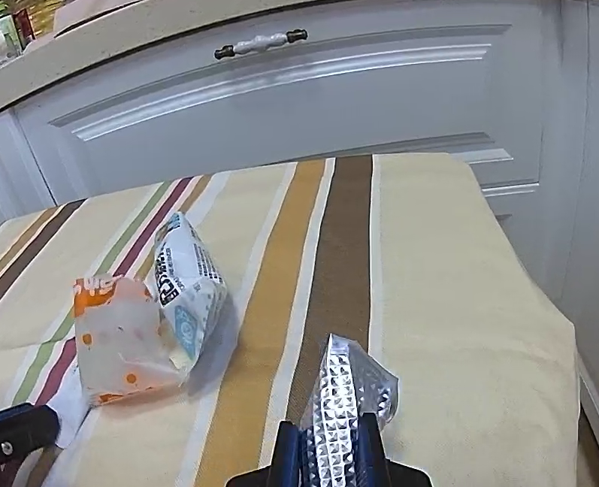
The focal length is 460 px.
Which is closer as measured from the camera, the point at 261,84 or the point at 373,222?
the point at 373,222

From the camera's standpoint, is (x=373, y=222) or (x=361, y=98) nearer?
(x=373, y=222)

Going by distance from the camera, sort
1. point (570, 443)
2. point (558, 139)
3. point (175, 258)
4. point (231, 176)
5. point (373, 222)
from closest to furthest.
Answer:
point (570, 443) → point (175, 258) → point (373, 222) → point (231, 176) → point (558, 139)

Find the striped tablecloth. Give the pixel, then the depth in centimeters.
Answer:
(440, 297), 20.5 centimeters

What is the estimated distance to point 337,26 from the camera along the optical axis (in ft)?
1.790

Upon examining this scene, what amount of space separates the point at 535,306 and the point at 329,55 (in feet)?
1.553

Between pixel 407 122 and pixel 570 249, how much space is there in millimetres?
334

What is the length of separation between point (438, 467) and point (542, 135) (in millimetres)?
635

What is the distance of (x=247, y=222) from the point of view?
30.7cm

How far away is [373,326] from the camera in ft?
0.649

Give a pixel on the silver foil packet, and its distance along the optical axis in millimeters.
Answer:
[339,418], 111 millimeters

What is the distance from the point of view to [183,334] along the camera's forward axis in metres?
0.186

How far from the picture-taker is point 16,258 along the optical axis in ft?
1.193

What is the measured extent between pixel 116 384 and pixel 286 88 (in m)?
0.494

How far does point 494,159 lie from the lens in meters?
0.652

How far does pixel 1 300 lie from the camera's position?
30.7 cm

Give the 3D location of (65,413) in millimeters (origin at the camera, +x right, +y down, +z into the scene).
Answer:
(-111, 75, 185)

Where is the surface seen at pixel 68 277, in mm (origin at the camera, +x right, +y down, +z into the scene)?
(-168, 19, 305)

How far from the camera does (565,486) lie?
0.120 metres
